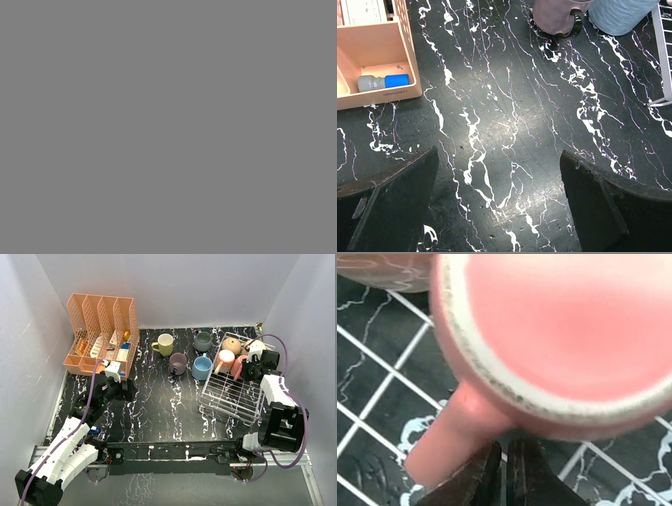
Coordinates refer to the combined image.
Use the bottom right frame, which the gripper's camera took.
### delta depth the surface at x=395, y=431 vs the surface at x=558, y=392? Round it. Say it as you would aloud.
fifteen centimetres

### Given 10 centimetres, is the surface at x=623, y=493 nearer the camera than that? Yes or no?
no

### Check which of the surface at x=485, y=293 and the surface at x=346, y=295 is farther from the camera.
the surface at x=346, y=295

